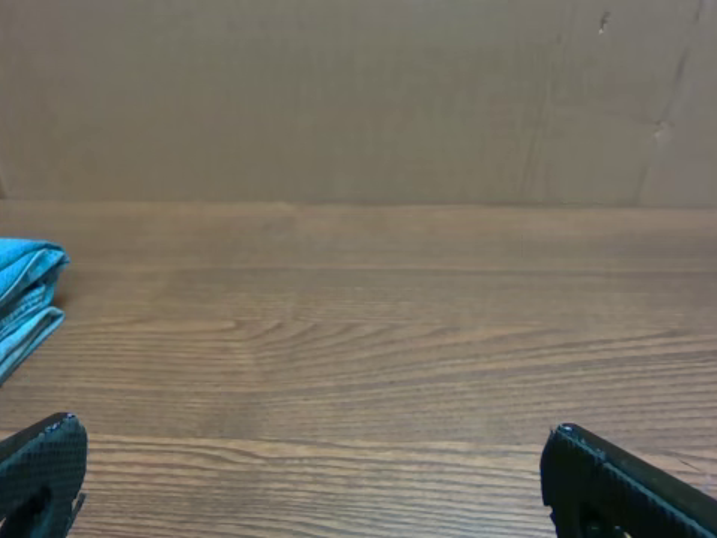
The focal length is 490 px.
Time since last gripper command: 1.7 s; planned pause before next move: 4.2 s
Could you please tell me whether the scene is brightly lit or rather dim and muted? Rather dim and muted
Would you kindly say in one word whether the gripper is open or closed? Open
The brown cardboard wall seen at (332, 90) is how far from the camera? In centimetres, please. 55.4 centimeters.
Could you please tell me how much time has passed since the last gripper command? 1.7 s
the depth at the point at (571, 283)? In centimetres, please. 47.2 centimeters.
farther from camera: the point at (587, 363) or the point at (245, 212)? The point at (245, 212).
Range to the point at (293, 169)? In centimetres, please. 59.9 centimeters.
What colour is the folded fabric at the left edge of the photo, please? Light blue
